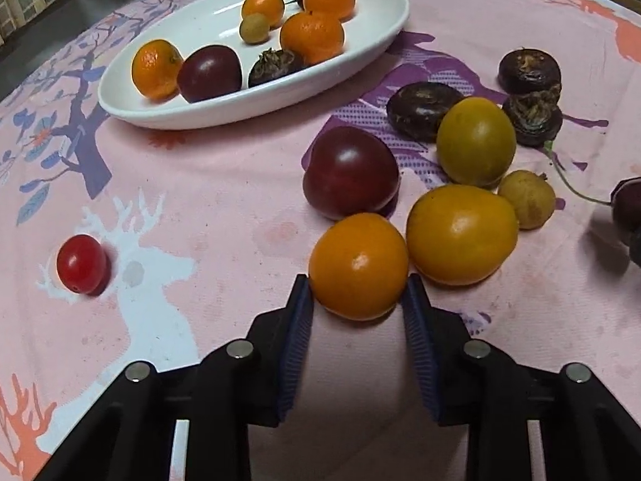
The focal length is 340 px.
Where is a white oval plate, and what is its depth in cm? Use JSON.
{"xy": [206, 13], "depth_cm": 29.9}
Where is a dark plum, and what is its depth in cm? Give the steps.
Location: (351, 174)
Edge pixels: (303, 179), (396, 162)
Span in pixels = √((396 − 303)² + (179 − 162)²) = 95 px
True span ≈ 3.8 cm
Depth = focal length × true span / span in pixels = 340 × 3.8 / 95 = 13.6 cm
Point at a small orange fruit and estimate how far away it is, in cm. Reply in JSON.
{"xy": [359, 266], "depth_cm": 10.3}
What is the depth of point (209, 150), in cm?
18.2
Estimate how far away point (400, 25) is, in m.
0.193
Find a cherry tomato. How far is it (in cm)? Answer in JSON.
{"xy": [81, 263], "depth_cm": 12.5}
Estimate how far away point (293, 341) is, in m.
0.088
